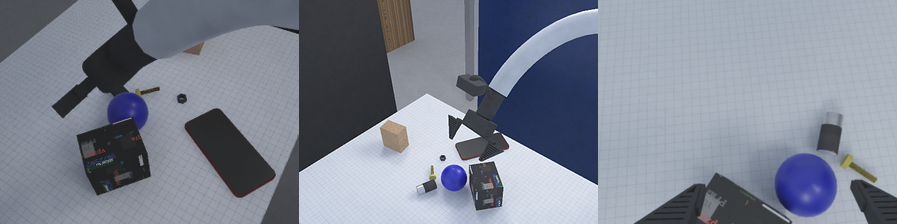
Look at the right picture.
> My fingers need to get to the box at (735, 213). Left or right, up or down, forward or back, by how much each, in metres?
0.034 left, then 0.077 down, then 0.050 forward
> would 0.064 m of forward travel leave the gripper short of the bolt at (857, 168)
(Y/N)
Y.
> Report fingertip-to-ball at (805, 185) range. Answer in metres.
0.101
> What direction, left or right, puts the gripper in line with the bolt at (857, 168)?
right
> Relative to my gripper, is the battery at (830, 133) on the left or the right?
right
